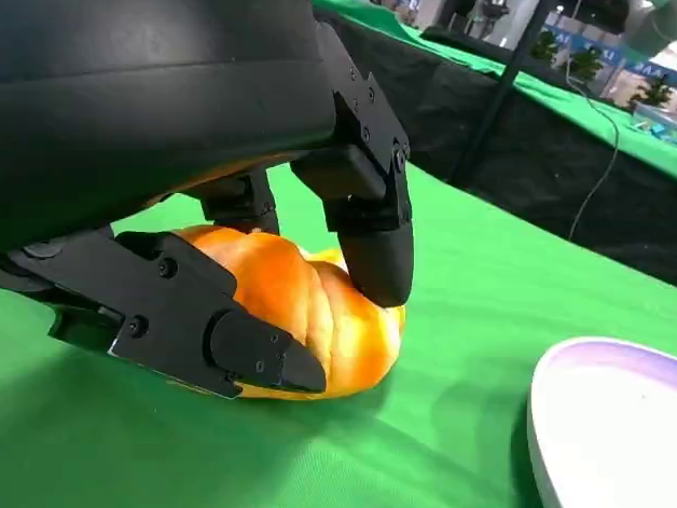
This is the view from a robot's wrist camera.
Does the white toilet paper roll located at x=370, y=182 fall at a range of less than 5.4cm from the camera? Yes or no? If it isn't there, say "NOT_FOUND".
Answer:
NOT_FOUND
Give the pixel coordinates of the roll. If it isn't there, say "NOT_FOUND".
Answer:
x=302, y=318
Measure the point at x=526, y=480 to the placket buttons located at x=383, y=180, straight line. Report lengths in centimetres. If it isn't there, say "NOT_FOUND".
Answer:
NOT_FOUND
